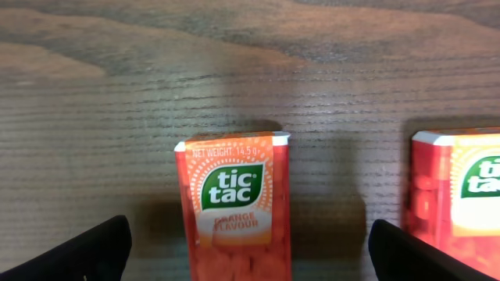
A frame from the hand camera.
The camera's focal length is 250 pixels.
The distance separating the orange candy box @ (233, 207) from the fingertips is 18 millimeters.
